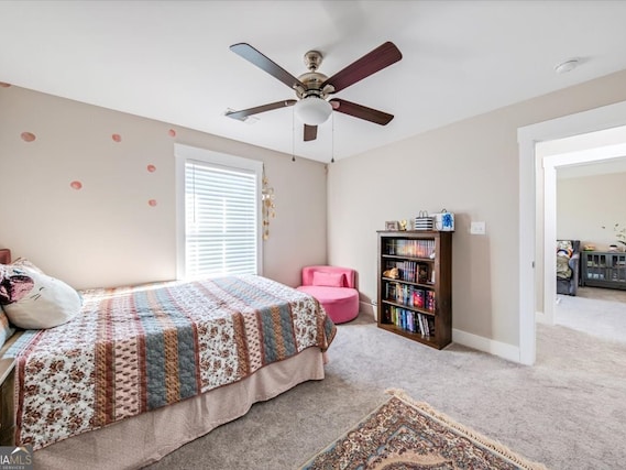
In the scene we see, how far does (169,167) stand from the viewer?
2876 mm

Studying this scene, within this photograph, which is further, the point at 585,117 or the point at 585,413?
the point at 585,117

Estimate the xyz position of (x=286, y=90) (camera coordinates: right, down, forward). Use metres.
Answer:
(-0.22, -1.17, 2.13)

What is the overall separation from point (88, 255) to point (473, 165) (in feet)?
12.7

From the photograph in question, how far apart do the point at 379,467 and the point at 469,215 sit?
7.67 feet

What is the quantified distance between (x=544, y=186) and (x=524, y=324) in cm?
215

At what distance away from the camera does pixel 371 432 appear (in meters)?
1.56

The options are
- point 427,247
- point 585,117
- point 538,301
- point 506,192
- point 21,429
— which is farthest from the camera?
point 538,301

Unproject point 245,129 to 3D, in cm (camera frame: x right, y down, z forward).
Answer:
(-76, -119, 294)

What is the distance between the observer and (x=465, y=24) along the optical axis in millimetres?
1468

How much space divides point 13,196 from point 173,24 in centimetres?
200

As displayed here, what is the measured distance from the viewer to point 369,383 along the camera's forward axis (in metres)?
2.07

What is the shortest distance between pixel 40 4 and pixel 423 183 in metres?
3.27

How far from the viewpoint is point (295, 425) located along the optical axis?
164cm

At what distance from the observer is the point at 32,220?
2.23m

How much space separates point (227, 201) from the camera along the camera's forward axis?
131 inches

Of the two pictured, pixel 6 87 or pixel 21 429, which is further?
pixel 6 87

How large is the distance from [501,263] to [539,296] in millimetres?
1586

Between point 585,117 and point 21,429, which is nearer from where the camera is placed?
point 21,429

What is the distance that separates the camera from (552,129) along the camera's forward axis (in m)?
2.16

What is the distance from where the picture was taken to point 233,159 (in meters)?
3.30

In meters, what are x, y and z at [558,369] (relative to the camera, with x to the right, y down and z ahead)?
(2.13, 1.16, 2.24)

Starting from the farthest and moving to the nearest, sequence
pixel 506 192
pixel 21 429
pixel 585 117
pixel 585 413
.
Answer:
pixel 506 192
pixel 585 117
pixel 585 413
pixel 21 429
